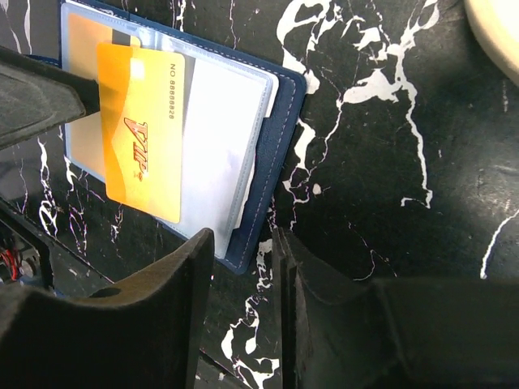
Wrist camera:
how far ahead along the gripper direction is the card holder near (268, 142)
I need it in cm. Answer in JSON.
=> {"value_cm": 2.2}
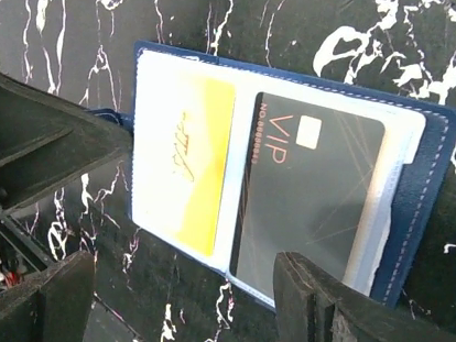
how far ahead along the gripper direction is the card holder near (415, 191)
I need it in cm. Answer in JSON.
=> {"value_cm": 1.6}
